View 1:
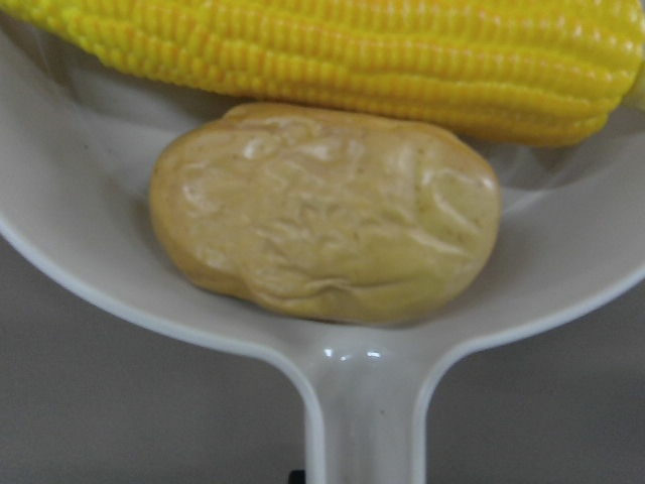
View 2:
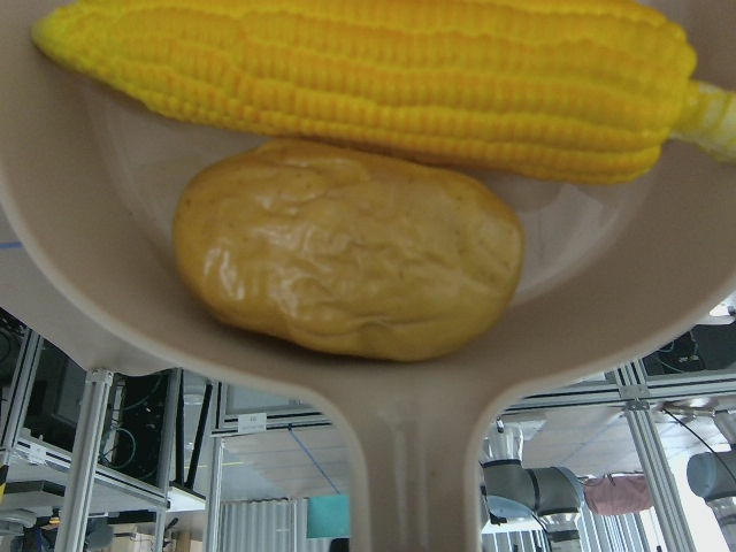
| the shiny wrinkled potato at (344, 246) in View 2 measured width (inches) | 2 |
